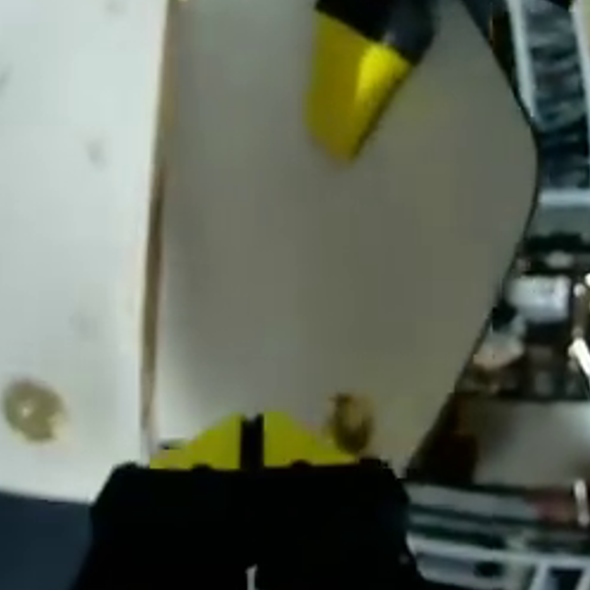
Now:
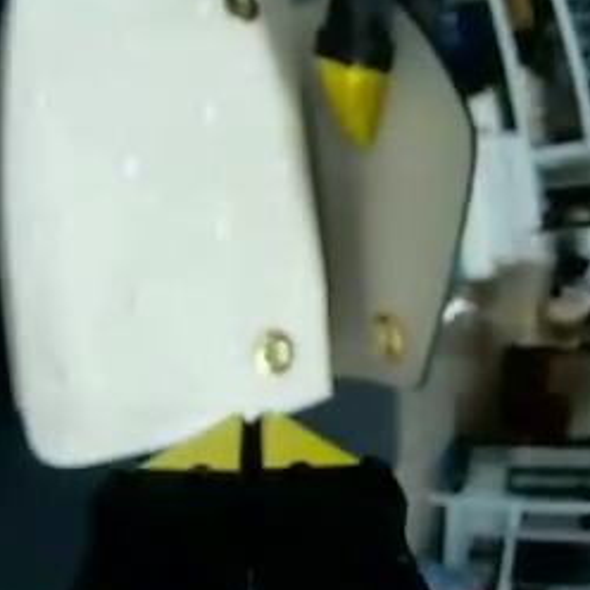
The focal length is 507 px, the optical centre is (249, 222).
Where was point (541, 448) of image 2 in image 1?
[443, 489]
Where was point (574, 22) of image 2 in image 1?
[533, 71]
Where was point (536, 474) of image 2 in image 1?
[436, 515]
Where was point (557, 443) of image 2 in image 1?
[461, 486]
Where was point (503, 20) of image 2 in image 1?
hidden
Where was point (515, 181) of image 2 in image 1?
hidden
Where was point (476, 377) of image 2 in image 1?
hidden
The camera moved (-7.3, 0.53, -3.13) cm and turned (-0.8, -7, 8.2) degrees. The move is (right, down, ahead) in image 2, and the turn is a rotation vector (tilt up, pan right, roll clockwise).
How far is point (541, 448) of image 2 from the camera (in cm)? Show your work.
In image 1: (443, 489)
Lens distortion: too large to triangulate
Depth by eye ≈ 275.7 cm
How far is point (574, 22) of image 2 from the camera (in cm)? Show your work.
In image 1: (533, 71)
Lens distortion: too large to triangulate
Depth by eye ≈ 210.8 cm
